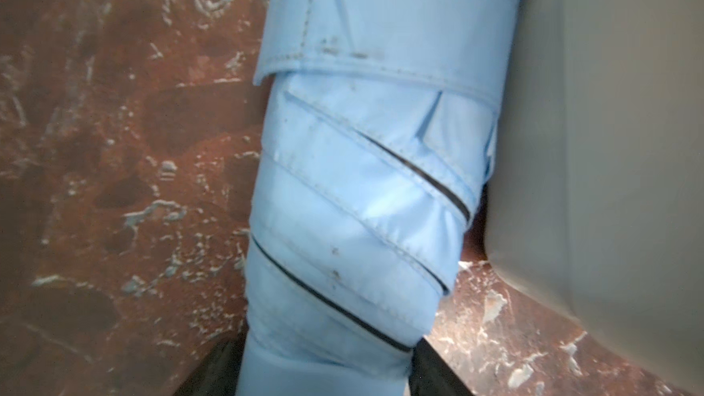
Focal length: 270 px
Distance from the claw tips to the folded light-blue umbrella at [373, 165] is estimated at 6.6 centimetres.
Measured left/right from the fingertips, the off-white storage box at [601, 123] sits 6.4 centimetres right.
Seen from the hand camera, aiming at the off-white storage box at [601, 123] calls for a shift up.
